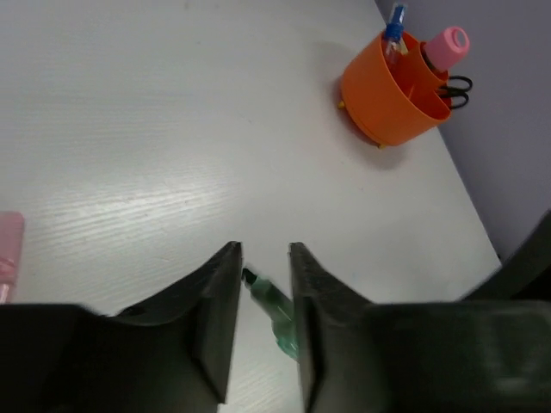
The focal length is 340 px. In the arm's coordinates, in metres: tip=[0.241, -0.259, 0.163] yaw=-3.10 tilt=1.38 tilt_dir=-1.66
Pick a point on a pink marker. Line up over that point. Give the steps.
Pink marker: pixel (12, 221)
Going straight down, the gripper lands at: (162, 302)
Offset right in the picture ≈ -0.108 m
Offset up in the picture ≈ 0.038 m
Picture right, in the arm's axes = (cos(yaw), sin(yaw)) = (cos(-3.10), sin(-3.10)) = (-0.999, -0.042)
Picture up, in the arm's axes = (-sin(yaw), cos(yaw)) = (0.042, -0.999)
Move = offset right × picture right + offset up × picture up = -0.108 × (-0.999, -0.042) + 0.038 × (0.042, -0.999) = (0.109, -0.033) m
New position = tip + move = (0.241, -0.259) + (0.109, -0.033) = (0.350, -0.292) m
Distance to move = √(0.109² + (-0.033)²) = 0.114 m
Already lined up (within 0.02 m)? 0.114 ≥ 0.02, so no
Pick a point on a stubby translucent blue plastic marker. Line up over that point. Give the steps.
Stubby translucent blue plastic marker: pixel (394, 26)
Going straight down, the gripper lands at: (162, 302)
Offset right in the picture ≈ 0.201 m
Offset up in the picture ≈ 0.336 m
Picture right, in the arm's axes = (cos(yaw), sin(yaw)) = (cos(-3.10), sin(-3.10)) = (-0.999, -0.042)
Picture up, in the arm's axes = (-sin(yaw), cos(yaw)) = (0.042, -0.999)
Move = offset right × picture right + offset up × picture up = 0.201 × (-0.999, -0.042) + 0.336 × (0.042, -0.999) = (-0.187, -0.344) m
New position = tip + move = (0.241, -0.259) + (-0.187, -0.344) = (0.054, -0.603) m
Distance to move = √((-0.187)² + (-0.344)²) = 0.392 m
Already lined up (within 0.02 m)? 0.392 ≥ 0.02, so no
